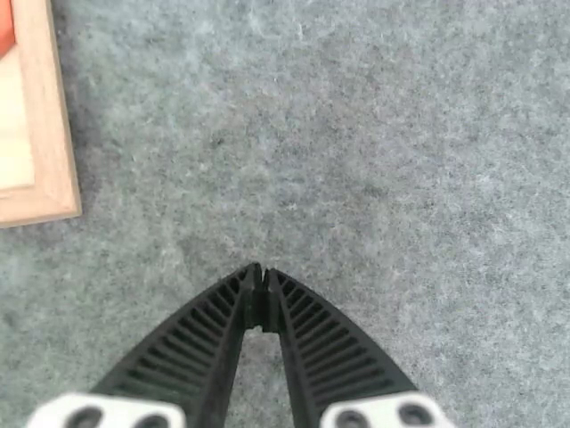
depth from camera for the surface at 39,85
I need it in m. The surface at 39,85 sits about 0.127 m away.
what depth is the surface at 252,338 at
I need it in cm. The camera is 14.3 cm from the surface at 252,338.
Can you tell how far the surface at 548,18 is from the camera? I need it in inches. The surface at 548,18 sits about 7.9 in away.
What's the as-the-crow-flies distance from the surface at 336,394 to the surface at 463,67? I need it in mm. ~161 mm
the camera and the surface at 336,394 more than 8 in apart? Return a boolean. False
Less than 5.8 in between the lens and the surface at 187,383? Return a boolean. True
